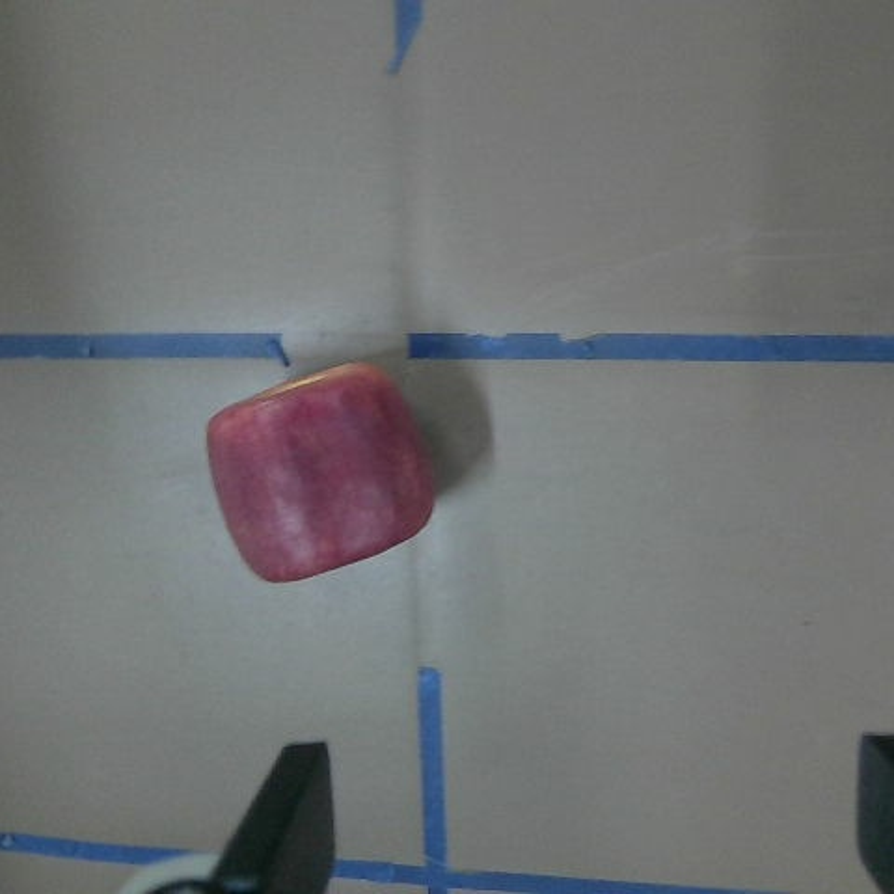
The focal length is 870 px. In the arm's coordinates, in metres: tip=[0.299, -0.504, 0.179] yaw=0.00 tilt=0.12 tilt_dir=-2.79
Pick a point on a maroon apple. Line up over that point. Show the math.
Maroon apple: at (321, 466)
Spot straight below the gripper: (611, 520)
Error right in the image ≈ -0.092 m
Error up in the image ≈ 0.034 m
Image right, in the arm's axes = (cos(yaw), sin(yaw)) = (cos(0.00), sin(0.00)) = (1.000, 0.000)
Image up, in the arm's axes = (-sin(yaw), cos(yaw)) = (0.000, 1.000)
Move = error right × image right + error up × image up = -0.092 × (1.000, 0.000) + 0.034 × (0.000, 1.000) = (-0.092, 0.034) m
Goal = tip + move = (0.299, -0.504) + (-0.092, 0.034) = (0.207, -0.470) m
Distance to move = √((-0.092)² + 0.034²) = 0.098 m
Lined up to begin with (within 0.02 m)? 0.098 ≥ 0.02, so no
